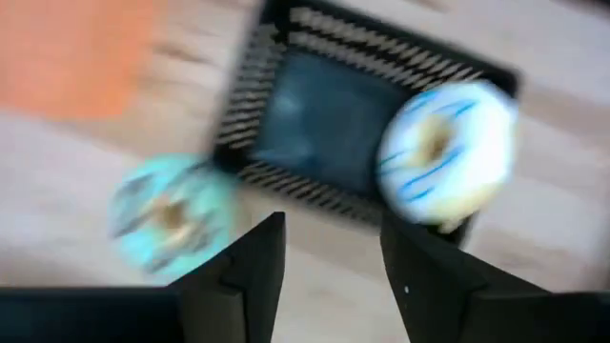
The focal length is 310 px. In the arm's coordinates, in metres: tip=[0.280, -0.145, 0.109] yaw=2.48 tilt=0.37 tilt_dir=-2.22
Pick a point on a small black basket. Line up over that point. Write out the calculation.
Small black basket: at (335, 67)
Where the gripper would land: (321, 200)
Gap right in the picture ≈ 0.011 m
Gap up in the picture ≈ 0.098 m
Picture right, in the arm's axes = (cos(yaw), sin(yaw)) = (cos(2.48), sin(2.48)) = (-0.789, 0.614)
Picture up, in the arm's axes = (-sin(yaw), cos(yaw)) = (-0.614, -0.789)
Move = gap right · picture right + gap up · picture up = 0.011 · (-0.789, 0.614) + 0.098 · (-0.614, -0.789) = (-0.069, -0.071) m
Goal = tip + move = (0.280, -0.145) + (-0.069, -0.071) = (0.211, -0.216) m
Distance to move = √((-0.069)² + (-0.071)²) = 0.099 m
Lined up to begin with (within 0.02 m)? 0.099 ≥ 0.02, so no
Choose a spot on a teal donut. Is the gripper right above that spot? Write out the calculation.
Teal donut: at (153, 203)
Where the gripper would land: (321, 200)
Gap right in the picture ≈ -0.121 m
Gap up in the picture ≈ -0.003 m
Picture right, in the arm's axes = (cos(yaw), sin(yaw)) = (cos(2.48), sin(2.48)) = (-0.789, 0.614)
Picture up, in the arm's axes = (-sin(yaw), cos(yaw)) = (-0.614, -0.789)
Move = gap right · picture right + gap up · picture up = -0.121 · (-0.789, 0.614) + (-0.003) · (-0.614, -0.789) = (0.097, -0.072) m
Goal = tip + move = (0.280, -0.145) + (0.097, -0.072) = (0.377, -0.217) m
Distance to move = √(0.097² + (-0.072)²) = 0.121 m
Lined up (within 0.02 m)? 0.121 ≥ 0.02, so no
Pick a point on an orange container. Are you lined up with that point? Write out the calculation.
Orange container: at (74, 42)
Where the gripper would land: (321, 200)
Gap right in the picture ≈ -0.184 m
Gap up in the picture ≈ 0.118 m
Picture right, in the arm's axes = (cos(yaw), sin(yaw)) = (cos(2.48), sin(2.48)) = (-0.789, 0.614)
Picture up, in the arm's axes = (-sin(yaw), cos(yaw)) = (-0.614, -0.789)
Move = gap right · picture right + gap up · picture up = -0.184 · (-0.789, 0.614) + 0.118 · (-0.614, -0.789) = (0.073, -0.206) m
Goal = tip + move = (0.280, -0.145) + (0.073, -0.206) = (0.353, -0.351) m
Distance to move = √(0.073² + (-0.206)²) = 0.219 m
Lined up (within 0.02 m)? 0.219 ≥ 0.02, so no
